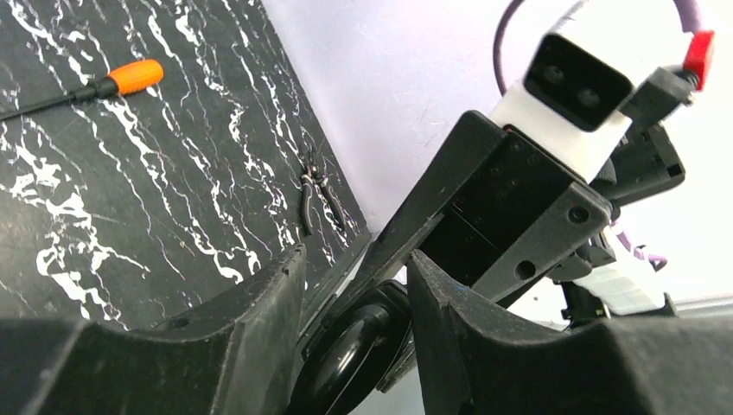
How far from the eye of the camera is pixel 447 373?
0.265 ft

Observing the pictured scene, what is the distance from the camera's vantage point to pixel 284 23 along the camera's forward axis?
0.73 m

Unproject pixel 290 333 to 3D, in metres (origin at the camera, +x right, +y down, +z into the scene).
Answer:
(-0.023, 0.039, 0.121)

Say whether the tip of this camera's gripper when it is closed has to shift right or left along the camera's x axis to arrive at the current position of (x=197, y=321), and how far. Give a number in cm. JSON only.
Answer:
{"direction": "left", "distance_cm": 3.0}

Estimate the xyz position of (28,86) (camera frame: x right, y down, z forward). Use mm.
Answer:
(-290, -109, 323)

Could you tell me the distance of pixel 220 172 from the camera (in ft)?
1.59

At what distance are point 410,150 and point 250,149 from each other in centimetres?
32.6

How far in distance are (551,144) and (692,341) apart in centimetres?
16.4

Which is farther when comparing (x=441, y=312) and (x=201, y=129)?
(x=201, y=129)

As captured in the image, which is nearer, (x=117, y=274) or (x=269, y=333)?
(x=269, y=333)

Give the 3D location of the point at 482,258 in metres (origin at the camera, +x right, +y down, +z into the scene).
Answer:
(0.066, 0.026, 0.201)

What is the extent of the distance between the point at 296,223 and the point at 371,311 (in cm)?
44.8

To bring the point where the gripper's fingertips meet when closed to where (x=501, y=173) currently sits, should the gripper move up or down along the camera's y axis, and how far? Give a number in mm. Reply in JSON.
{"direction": "up", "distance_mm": 36}

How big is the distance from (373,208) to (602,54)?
680 mm

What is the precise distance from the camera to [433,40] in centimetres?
65.4

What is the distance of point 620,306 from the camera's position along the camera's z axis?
1.377ft

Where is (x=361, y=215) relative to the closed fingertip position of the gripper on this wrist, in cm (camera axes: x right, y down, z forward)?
(0.7, -0.8, 64.2)

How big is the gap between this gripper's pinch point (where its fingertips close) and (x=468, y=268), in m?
0.09

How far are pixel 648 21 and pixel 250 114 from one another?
51.6 cm

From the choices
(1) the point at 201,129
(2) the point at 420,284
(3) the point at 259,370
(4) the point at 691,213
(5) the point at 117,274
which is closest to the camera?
(3) the point at 259,370

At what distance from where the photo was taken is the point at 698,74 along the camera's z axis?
0.473ft

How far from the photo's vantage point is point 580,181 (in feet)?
0.56

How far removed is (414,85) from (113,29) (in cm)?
47.0

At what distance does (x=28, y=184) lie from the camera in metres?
0.30

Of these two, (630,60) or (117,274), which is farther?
(117,274)

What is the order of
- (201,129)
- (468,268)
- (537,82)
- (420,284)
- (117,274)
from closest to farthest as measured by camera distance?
(420,284) < (537,82) < (468,268) < (117,274) < (201,129)

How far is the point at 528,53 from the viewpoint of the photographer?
24.09 inches
